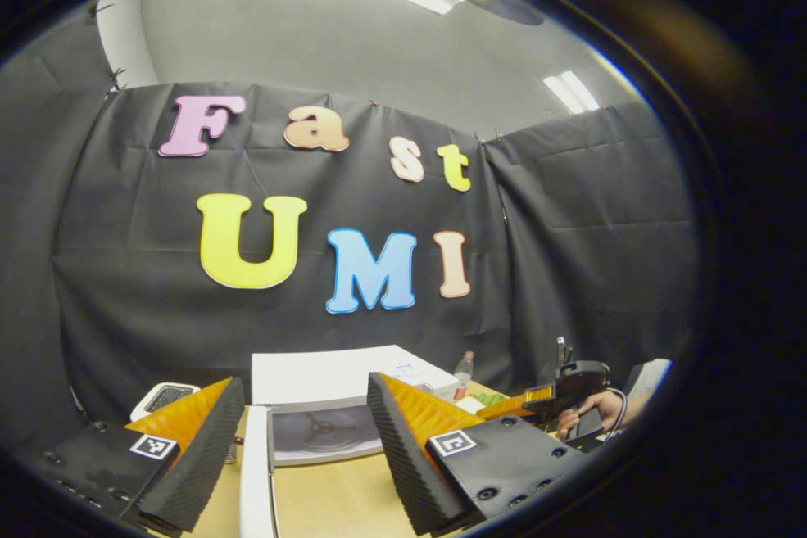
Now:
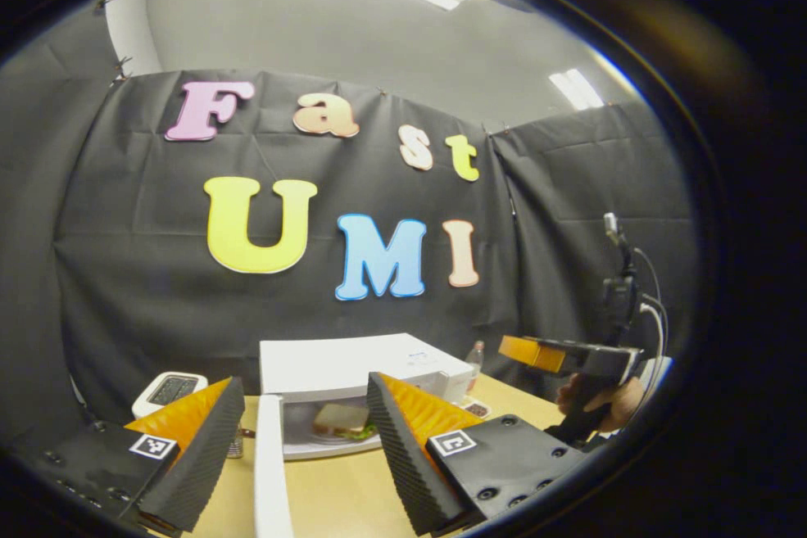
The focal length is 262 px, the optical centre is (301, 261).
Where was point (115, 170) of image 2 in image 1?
[110, 186]
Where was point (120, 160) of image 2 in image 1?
[114, 176]
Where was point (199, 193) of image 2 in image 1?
[192, 210]
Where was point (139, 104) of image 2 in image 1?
[133, 118]
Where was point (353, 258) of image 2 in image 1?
[343, 272]
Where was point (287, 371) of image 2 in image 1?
[277, 382]
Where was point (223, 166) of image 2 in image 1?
[215, 183]
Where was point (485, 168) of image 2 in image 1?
[477, 177]
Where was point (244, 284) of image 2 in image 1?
[237, 299]
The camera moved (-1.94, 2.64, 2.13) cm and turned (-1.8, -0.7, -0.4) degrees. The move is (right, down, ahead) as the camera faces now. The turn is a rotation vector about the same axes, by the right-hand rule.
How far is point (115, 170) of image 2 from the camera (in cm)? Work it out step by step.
In image 1: (110, 186)
Lens distortion: too large to triangulate
Depth ≈ 66.0 cm
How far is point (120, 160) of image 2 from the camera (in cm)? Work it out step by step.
In image 1: (114, 176)
Lens distortion: too large to triangulate
Depth ≈ 66.7 cm
